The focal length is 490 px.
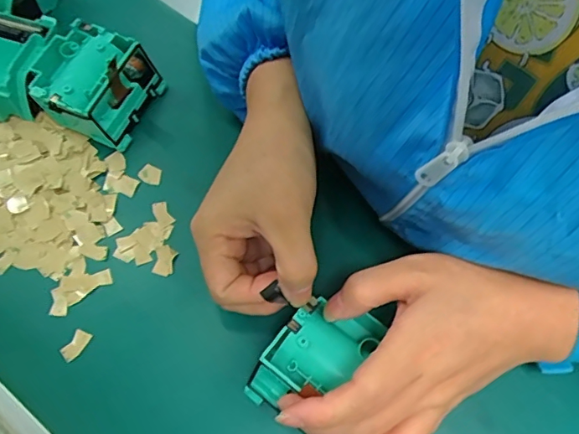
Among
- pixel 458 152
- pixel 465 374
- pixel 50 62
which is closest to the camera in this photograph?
pixel 458 152

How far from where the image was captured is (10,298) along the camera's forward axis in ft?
1.062

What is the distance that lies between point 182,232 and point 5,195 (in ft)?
0.424

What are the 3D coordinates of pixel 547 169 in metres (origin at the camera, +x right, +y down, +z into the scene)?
(0.111, -0.020, 0.219)

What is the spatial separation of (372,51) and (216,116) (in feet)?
0.625

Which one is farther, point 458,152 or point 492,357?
point 492,357

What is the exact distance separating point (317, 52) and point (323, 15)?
0.019 meters

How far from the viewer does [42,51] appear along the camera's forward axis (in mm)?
360

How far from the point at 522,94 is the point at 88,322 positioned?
282 mm

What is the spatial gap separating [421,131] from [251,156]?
0.098 metres

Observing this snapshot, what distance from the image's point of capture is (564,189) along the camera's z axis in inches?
8.68

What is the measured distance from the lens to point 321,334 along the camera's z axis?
289 mm

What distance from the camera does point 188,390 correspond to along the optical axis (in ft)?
1.048

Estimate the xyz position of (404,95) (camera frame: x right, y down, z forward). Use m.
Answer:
(0.053, -0.056, 0.234)

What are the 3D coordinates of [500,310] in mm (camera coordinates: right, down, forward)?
(110, 49, 262)

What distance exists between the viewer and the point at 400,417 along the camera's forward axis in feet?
0.822

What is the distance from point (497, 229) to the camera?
9.66 inches

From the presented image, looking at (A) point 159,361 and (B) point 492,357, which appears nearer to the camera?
(B) point 492,357

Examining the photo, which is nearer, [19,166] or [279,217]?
[279,217]

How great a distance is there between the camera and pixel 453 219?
253 mm

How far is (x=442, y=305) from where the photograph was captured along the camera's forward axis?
0.259 metres

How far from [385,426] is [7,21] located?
14.93 inches

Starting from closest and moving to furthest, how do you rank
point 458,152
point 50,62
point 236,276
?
point 458,152 → point 236,276 → point 50,62
